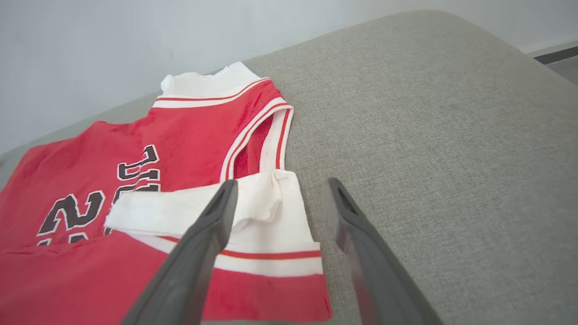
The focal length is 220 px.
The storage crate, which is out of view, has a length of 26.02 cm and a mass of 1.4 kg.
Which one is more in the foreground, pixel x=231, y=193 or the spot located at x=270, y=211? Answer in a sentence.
Between the spot located at x=270, y=211 and pixel x=231, y=193, the nearer to the camera turns out to be pixel x=231, y=193.
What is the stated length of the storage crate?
26.02 cm
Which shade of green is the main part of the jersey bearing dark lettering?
The main part of the jersey is not green but red.
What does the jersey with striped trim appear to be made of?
Woven or knitted fabric
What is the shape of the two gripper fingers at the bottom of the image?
The gripper fingers are elongated and taper towards their tips.
